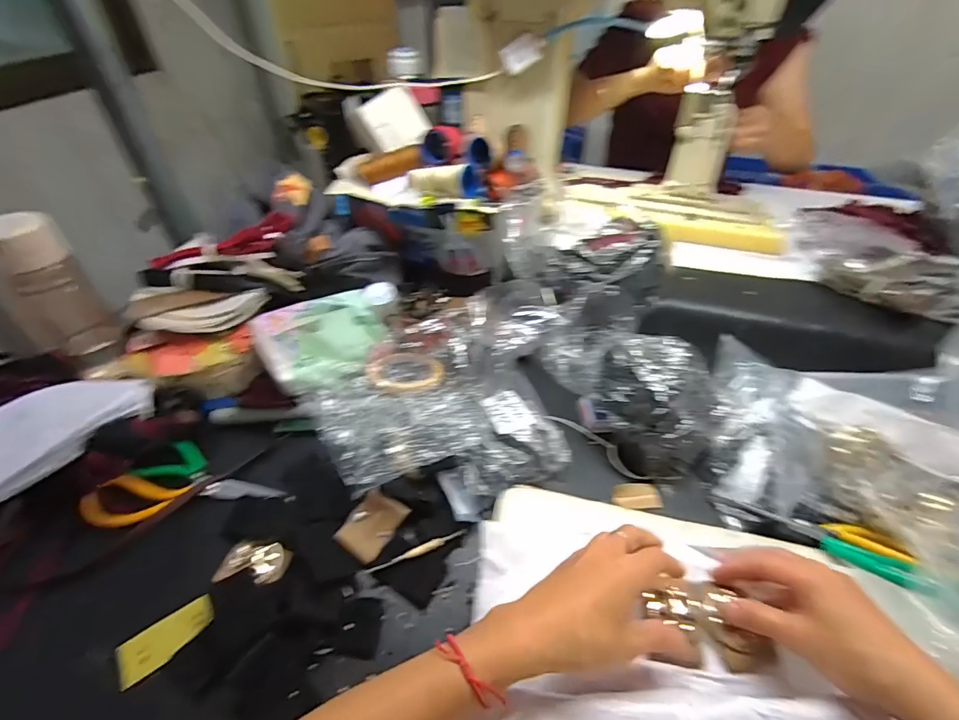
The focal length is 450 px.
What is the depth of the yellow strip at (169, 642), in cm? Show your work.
Edge pixels: (117, 671), (213, 611)
Real span ≈ 9.4 cm
Span in pixels = √((213 - 117)² + (671 - 611)²) = 113 px
Distance from the camera = focal length × real span / span in pixels = 450 × 9.4 / 113 = 37.4 cm
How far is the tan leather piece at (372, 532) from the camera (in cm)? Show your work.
Edge pixels: (395, 499), (352, 555)
Real span ≈ 6.8 cm
Span in pixels = √((395 - 352)² + (555 - 499)²) = 71 px
Distance from the camera = focal length × real span / span in pixels = 450 × 6.8 / 71 = 43.1 cm
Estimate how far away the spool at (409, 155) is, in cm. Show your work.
Edge pixels: (358, 177), (447, 139)
Real span ≈ 14.2 cm
Span in pixels = √((447 - 358)² + (177 - 139)²) = 97 px
Distance from the camera = focal length × real span / span in pixels = 450 × 14.2 / 97 = 65.9 cm
